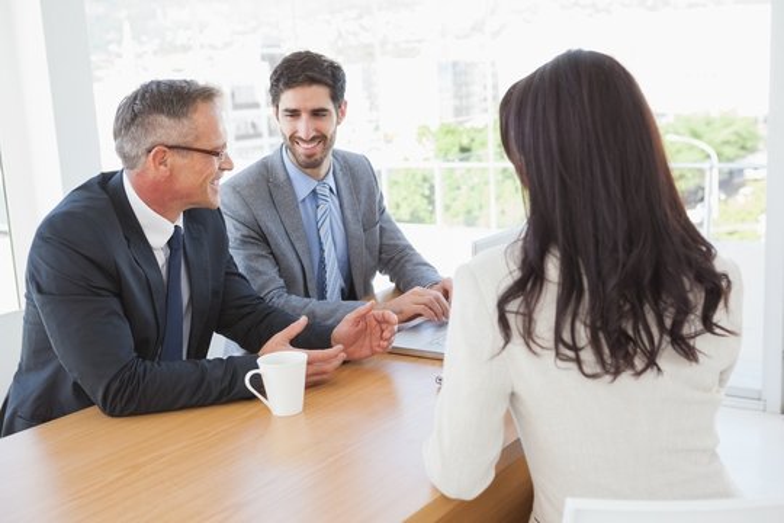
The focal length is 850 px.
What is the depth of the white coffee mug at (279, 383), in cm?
154.5
